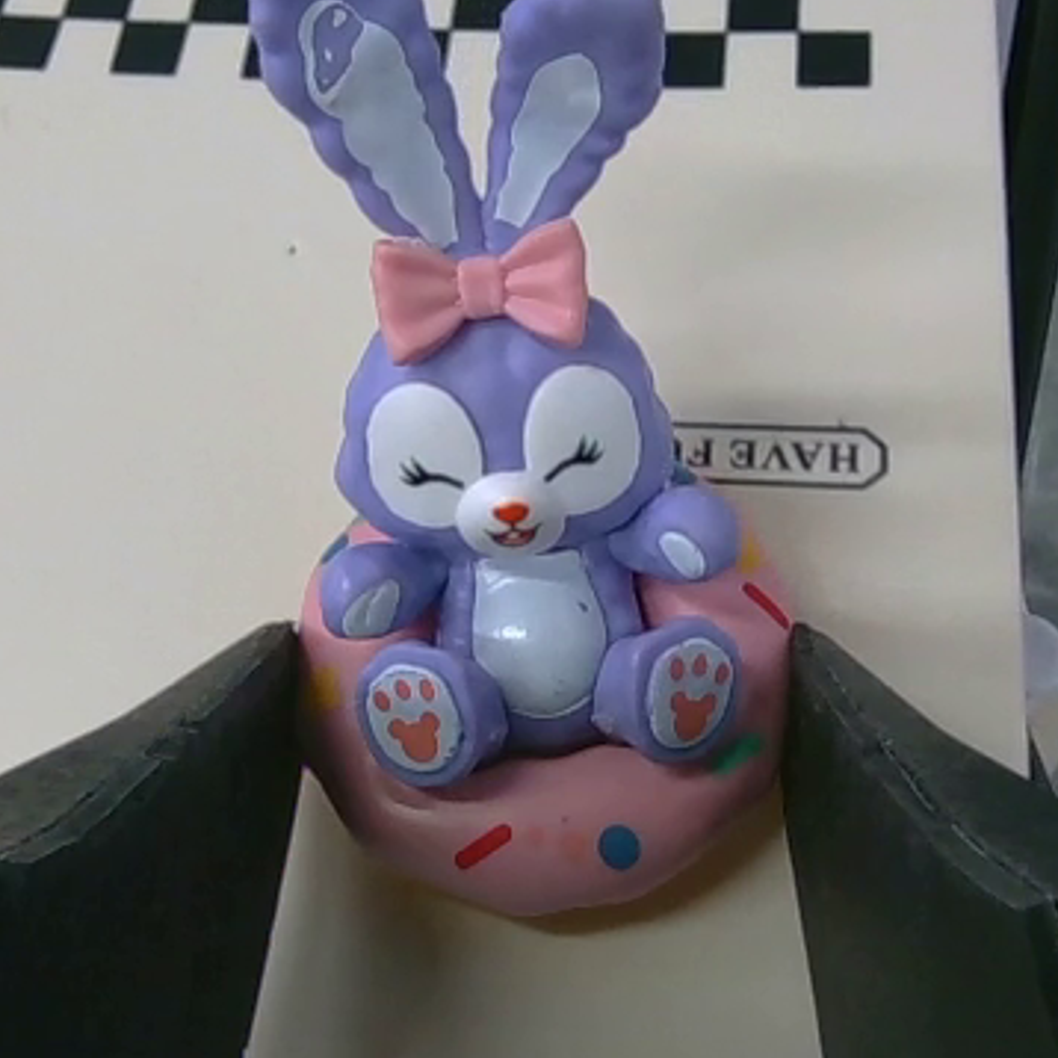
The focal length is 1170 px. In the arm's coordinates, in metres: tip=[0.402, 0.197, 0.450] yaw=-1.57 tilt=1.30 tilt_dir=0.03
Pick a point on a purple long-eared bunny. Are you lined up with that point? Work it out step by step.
Purple long-eared bunny: pixel (509, 459)
Spot straight below the gripper: (539, 657)
Error right in the picture ≈ 0.001 m
Error up in the picture ≈ 0.010 m
Picture right, in the arm's axes = (cos(yaw), sin(yaw)) = (cos(-1.57), sin(-1.57)) = (0.001, -1.000)
Picture up, in the arm's axes = (-sin(yaw), cos(yaw)) = (1.000, 0.001)
Move = error right * picture right + error up * picture up = 0.001 * (0.001, -1.000) + 0.010 * (1.000, 0.001) = (0.010, -0.001) m
Goal = tip + move = (0.402, 0.197) + (0.010, -0.001) = (0.412, 0.196) m
Distance to move = sqrt(0.010^2 + (-0.001)^2) = 0.010 m
Lined up (within 0.02 m)? 0.010 < 0.02, so yes
